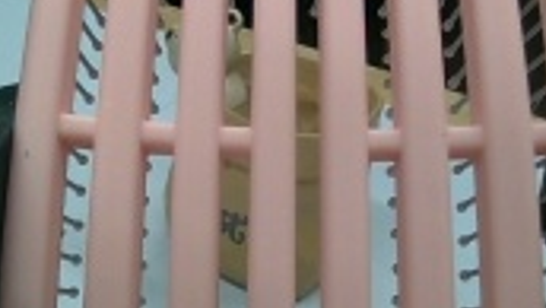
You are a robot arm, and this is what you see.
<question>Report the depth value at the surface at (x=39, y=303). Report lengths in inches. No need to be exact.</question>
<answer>3 in</answer>
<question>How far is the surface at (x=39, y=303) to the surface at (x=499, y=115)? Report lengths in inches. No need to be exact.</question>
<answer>2 in</answer>
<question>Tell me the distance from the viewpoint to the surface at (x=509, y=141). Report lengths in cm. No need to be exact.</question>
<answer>7 cm</answer>
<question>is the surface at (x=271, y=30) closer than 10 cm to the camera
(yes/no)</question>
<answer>yes</answer>
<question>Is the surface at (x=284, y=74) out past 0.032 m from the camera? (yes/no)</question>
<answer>yes</answer>
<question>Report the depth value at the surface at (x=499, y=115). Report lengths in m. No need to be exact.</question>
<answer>0.07 m</answer>
